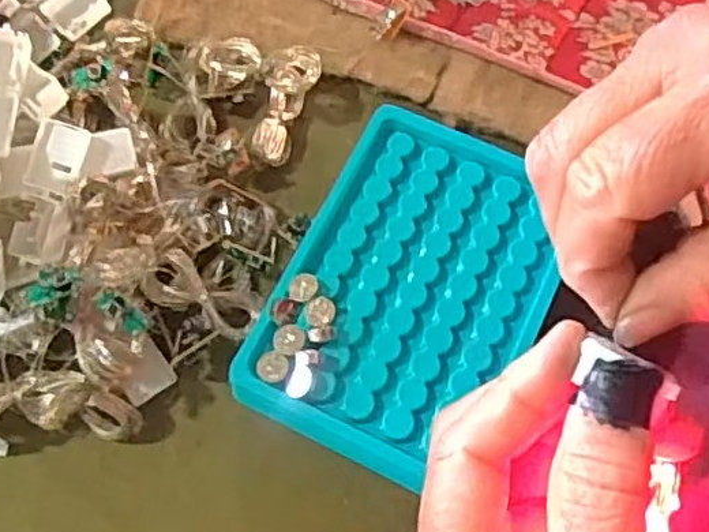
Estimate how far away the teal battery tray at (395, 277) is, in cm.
32.2
